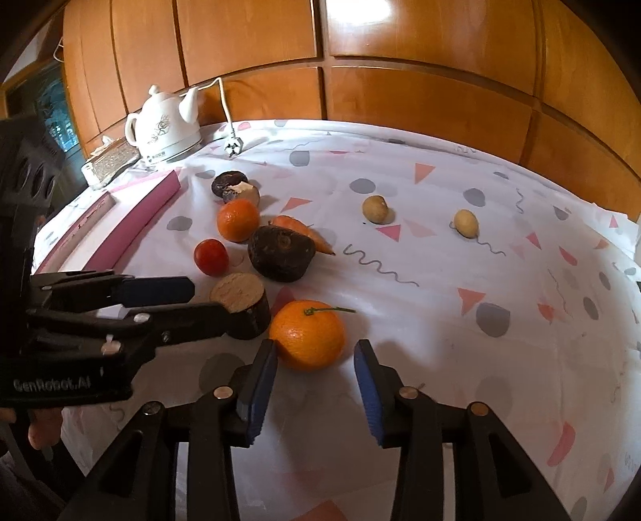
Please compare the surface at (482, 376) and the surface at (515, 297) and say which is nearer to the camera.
the surface at (482, 376)
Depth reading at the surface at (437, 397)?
about 11.5cm
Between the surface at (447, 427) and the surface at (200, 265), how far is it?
about 18.4cm
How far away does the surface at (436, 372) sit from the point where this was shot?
about 12.5cm
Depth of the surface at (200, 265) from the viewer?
about 17.5cm
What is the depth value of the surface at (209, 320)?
about 11.6cm
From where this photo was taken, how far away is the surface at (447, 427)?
about 6.1cm
